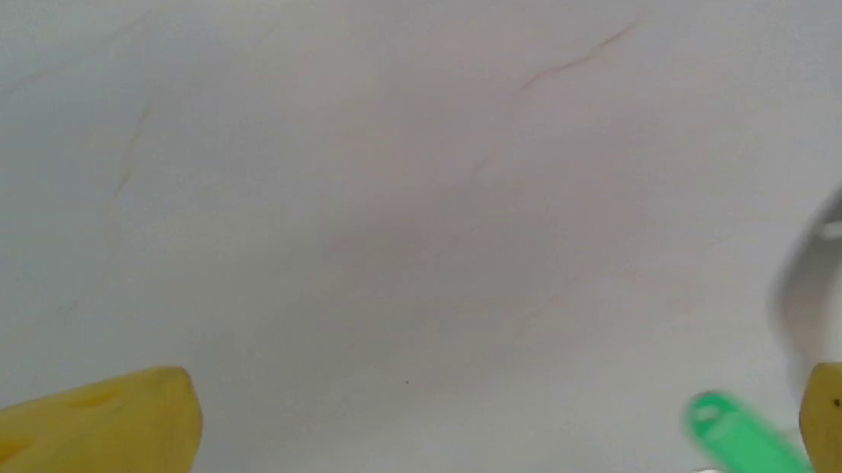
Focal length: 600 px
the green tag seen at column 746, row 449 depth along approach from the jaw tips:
8.9cm.
